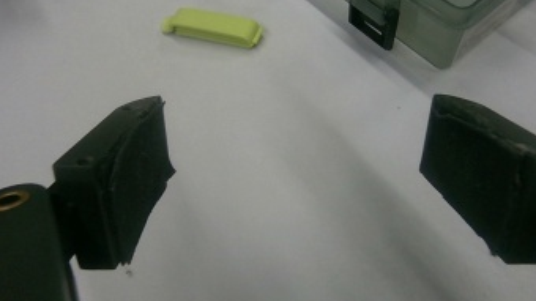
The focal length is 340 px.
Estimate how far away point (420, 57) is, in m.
0.163
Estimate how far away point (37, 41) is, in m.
0.242
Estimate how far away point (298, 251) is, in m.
0.136
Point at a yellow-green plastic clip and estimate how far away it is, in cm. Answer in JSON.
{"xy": [212, 26], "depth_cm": 19.0}
